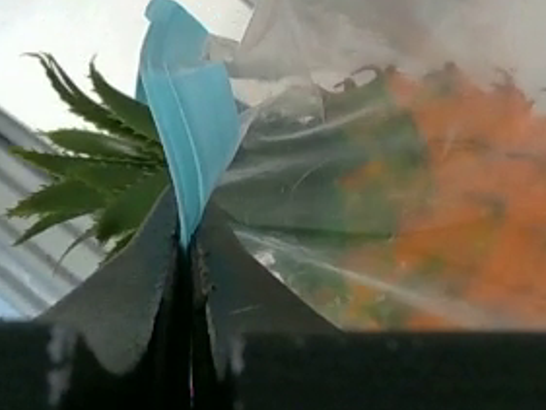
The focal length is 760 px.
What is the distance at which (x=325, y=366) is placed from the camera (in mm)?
34

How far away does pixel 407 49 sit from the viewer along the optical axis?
1.325ft

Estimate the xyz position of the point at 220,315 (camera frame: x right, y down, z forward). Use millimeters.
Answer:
(-6, 11, 82)

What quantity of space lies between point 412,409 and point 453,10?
1.327 ft

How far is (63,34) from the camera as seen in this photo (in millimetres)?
538

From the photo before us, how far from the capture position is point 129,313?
0.08m

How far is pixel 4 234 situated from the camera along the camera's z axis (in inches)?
21.99

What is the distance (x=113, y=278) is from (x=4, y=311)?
19.92 inches

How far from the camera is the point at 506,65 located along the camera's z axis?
1.333 feet

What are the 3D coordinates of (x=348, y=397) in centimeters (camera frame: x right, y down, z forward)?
(0.3, 0.8, 3.3)

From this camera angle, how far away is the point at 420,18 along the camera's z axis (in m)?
0.41

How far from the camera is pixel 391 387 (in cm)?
3.3

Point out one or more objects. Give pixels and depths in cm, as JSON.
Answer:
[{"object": "zipper", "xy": [185, 105], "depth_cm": 12.9}]
